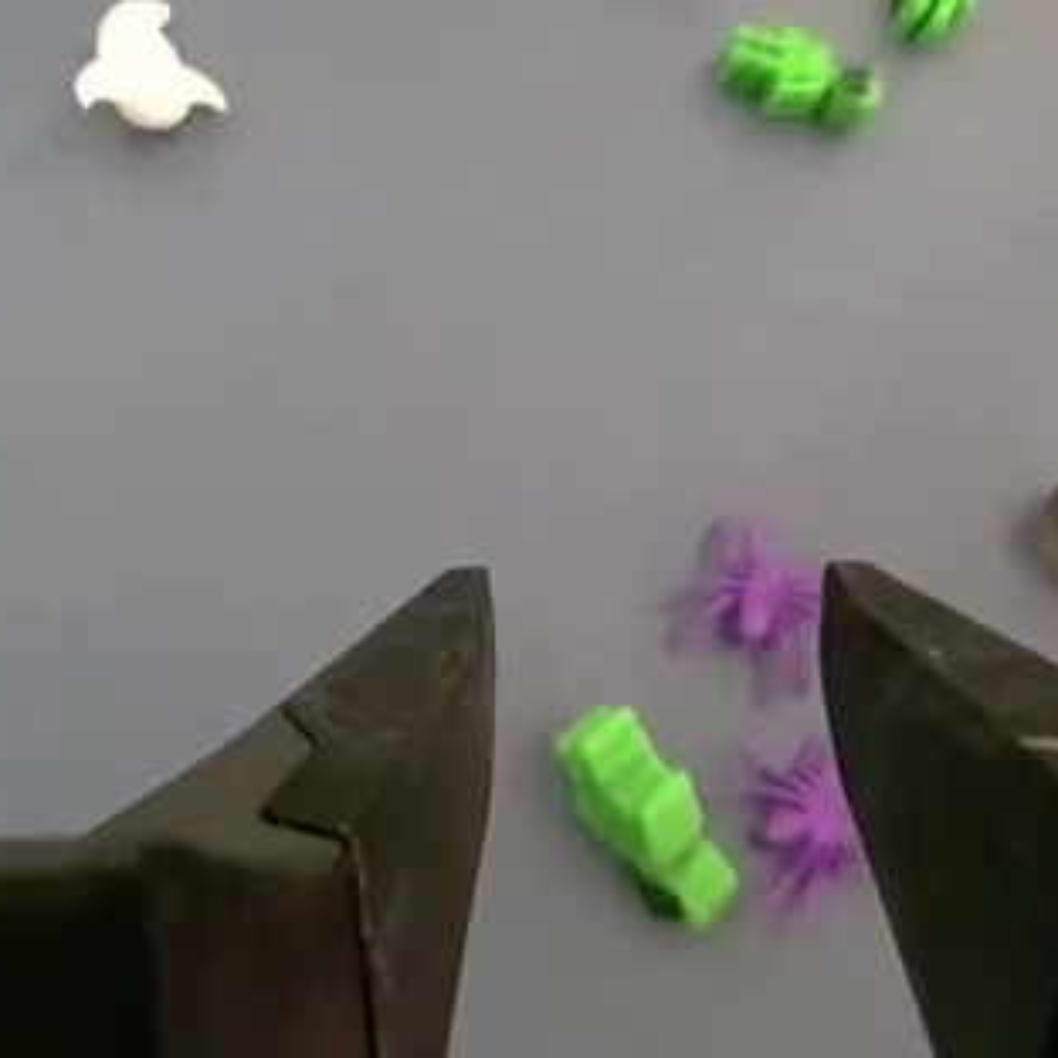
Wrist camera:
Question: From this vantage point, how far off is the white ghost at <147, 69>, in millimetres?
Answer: The depth is 192 millimetres.

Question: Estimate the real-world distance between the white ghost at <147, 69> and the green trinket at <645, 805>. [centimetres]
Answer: approx 14.8 centimetres

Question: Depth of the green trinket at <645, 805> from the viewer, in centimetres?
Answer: That's 15.8 centimetres.

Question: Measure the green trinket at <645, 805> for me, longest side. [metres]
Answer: Maybe 0.036 metres.

